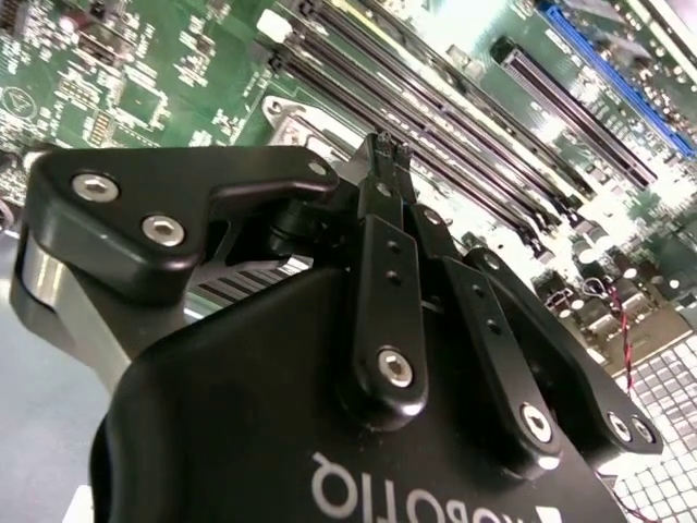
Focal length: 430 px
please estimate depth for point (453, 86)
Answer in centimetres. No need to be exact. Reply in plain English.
The camera sees point (453, 86) at a depth of 16 centimetres.

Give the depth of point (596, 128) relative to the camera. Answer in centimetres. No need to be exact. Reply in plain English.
Along the camera's viewing axis, point (596, 128) is 17 centimetres out.

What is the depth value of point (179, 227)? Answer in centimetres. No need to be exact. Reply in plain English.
Point (179, 227) has a depth from the camera of 8 centimetres.

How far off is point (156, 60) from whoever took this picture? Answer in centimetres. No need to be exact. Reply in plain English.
From the viewpoint of this photo, point (156, 60) is 16 centimetres away.

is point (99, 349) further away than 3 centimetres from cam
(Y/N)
Y

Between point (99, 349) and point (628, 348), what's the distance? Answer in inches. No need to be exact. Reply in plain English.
Going straight from point (99, 349) to point (628, 348) covers 9 inches.

